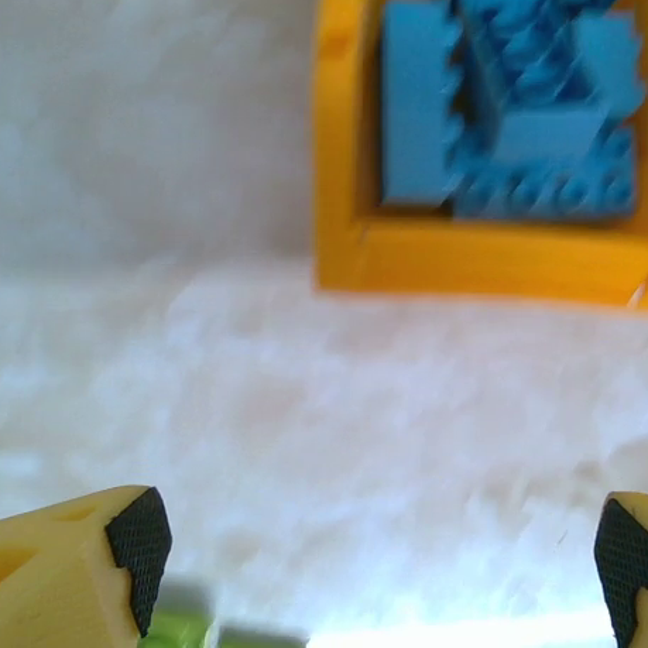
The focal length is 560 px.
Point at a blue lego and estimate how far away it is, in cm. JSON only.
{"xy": [421, 33], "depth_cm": 17.3}
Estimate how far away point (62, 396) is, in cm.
19.4
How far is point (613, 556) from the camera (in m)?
0.089
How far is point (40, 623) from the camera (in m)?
0.062
